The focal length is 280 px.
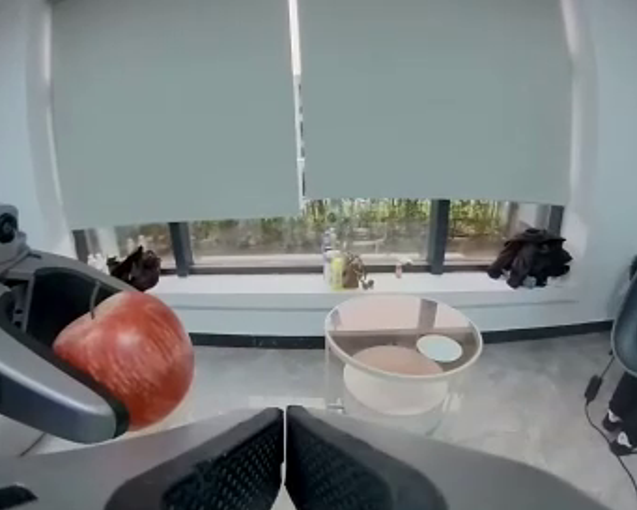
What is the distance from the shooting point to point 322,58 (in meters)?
1.43

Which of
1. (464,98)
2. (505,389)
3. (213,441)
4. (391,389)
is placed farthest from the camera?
(464,98)

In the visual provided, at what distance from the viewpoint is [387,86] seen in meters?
1.49

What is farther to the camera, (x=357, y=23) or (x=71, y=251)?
(x=71, y=251)

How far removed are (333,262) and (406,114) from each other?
3.125ft

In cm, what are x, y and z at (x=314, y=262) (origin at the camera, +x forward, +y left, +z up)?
(191.0, 2.4, -5.1)

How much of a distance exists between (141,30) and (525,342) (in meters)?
3.29

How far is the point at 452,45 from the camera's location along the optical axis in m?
1.41

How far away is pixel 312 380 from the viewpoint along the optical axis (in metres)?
1.48

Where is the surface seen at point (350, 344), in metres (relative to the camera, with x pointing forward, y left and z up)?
(1.063, -0.127, -0.345)

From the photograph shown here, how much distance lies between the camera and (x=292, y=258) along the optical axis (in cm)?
194.5

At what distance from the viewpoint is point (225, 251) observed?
1952 millimetres

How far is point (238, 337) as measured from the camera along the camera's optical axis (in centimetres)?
170.1

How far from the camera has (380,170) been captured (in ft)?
5.35

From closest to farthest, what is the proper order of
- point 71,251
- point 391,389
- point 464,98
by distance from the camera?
point 391,389
point 464,98
point 71,251

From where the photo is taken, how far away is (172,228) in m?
1.74

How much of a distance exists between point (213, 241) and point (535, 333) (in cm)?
238.9

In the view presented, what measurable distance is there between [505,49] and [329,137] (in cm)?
126.9

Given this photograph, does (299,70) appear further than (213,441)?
Yes

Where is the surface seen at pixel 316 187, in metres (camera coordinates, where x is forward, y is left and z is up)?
(1.654, 0.007, 0.398)

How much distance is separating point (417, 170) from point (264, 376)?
4.887 ft

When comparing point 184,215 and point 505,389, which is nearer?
point 505,389

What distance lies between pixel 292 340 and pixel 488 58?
2129 millimetres
